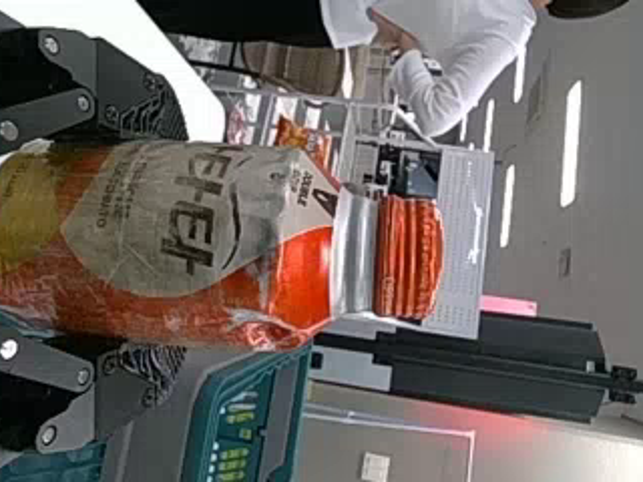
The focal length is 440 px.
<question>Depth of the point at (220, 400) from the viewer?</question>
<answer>Around 26.6 centimeters</answer>
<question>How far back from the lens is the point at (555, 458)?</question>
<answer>Around 198.1 centimeters</answer>
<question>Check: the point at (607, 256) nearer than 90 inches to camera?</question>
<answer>No</answer>
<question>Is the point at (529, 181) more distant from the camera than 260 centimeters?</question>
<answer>Yes</answer>
